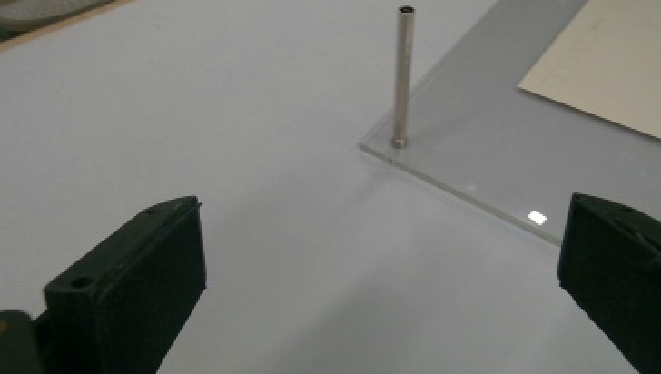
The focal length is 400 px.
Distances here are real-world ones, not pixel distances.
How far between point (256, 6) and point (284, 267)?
24.1cm

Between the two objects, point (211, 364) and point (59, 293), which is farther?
point (211, 364)

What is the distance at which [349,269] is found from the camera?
16.0 cm

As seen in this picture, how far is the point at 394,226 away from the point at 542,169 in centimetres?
7.6

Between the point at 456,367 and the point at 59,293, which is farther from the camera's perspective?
the point at 456,367

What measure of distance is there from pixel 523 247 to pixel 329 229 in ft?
0.265

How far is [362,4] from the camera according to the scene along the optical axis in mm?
304

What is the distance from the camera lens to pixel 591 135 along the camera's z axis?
0.632 ft

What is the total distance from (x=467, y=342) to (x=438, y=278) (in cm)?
2.6

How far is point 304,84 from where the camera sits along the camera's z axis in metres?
0.245

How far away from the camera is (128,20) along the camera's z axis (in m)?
0.327

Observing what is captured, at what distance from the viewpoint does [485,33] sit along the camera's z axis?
261 millimetres

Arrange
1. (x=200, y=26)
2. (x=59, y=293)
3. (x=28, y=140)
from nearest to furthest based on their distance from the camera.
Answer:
1. (x=59, y=293)
2. (x=28, y=140)
3. (x=200, y=26)

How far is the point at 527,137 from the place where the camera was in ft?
0.644

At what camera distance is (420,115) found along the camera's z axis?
0.215 meters

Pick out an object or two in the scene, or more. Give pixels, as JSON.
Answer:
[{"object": "post", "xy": [400, 75]}]

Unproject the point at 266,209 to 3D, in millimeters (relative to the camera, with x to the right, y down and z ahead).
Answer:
(-30, 11, 185)

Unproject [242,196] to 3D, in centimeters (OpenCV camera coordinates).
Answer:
(-4.2, 0.5, 19.2)
